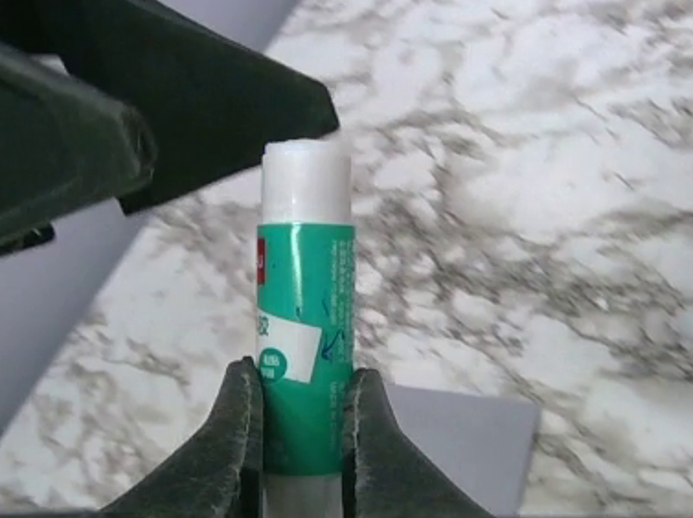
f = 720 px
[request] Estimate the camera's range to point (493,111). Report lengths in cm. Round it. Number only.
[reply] 56
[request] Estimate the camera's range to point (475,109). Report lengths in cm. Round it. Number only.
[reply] 57
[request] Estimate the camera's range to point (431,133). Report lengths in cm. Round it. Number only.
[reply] 58
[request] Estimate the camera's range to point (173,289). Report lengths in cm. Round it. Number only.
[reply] 65
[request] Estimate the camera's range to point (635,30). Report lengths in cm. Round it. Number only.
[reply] 53
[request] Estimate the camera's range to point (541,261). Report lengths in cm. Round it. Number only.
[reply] 47
